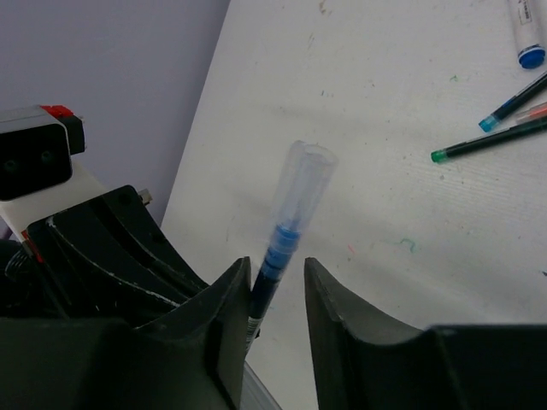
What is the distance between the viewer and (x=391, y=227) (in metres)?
0.307

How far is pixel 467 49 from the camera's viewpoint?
280 mm

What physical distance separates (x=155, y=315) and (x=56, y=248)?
0.065m

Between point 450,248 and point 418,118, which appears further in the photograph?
point 418,118

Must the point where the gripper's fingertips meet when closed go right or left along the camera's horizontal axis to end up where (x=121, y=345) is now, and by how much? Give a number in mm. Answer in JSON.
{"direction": "left", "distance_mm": 16}

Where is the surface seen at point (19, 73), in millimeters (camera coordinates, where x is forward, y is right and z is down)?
(546, -429, -226)

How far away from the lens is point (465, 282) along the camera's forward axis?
252 millimetres

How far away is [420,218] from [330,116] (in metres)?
0.168

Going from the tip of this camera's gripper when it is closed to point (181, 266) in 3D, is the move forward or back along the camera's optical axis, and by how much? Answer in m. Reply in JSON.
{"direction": "forward", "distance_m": 0.039}

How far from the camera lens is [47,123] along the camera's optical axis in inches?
7.23

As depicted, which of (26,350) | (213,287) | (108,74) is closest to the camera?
(26,350)

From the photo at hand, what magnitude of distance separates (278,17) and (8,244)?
47.0 cm

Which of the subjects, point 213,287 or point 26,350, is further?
point 213,287

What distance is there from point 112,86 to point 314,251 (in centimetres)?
51.6

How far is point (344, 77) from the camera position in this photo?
0.384 meters

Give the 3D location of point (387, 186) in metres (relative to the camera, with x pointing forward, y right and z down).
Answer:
(0.317, 0.101, -0.022)

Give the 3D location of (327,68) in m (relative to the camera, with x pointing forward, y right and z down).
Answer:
(0.409, 0.058, -0.173)

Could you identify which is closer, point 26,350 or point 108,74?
point 26,350

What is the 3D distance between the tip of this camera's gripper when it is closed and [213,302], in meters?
0.060

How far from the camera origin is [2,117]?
17.7cm

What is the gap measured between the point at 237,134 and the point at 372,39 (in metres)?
0.258

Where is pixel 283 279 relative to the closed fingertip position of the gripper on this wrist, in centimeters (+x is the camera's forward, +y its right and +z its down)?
(25.5, 0.5, 6.5)

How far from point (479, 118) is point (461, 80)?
0.131 feet

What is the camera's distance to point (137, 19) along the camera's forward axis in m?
0.613

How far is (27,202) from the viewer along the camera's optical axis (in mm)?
191

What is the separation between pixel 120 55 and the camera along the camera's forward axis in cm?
61.7

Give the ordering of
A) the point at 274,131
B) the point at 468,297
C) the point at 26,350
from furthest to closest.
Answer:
the point at 274,131
the point at 468,297
the point at 26,350
